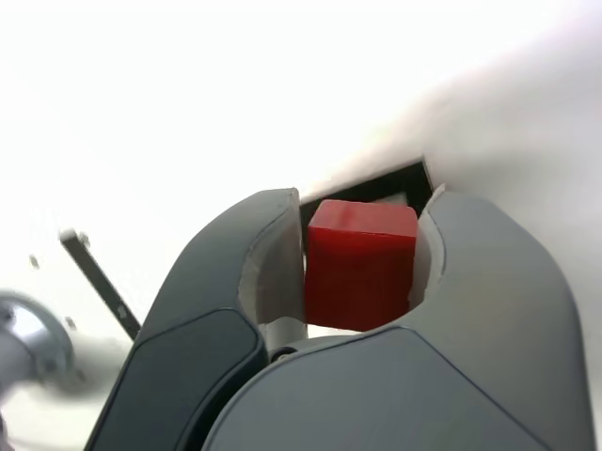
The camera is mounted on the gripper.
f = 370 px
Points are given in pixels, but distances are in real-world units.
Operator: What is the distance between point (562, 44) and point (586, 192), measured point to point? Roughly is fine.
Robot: Approximately 8 cm.
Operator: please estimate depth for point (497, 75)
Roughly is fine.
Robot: Approximately 20 cm.
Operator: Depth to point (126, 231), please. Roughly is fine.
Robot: 29 cm from the camera.
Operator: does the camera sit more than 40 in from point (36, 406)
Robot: No.
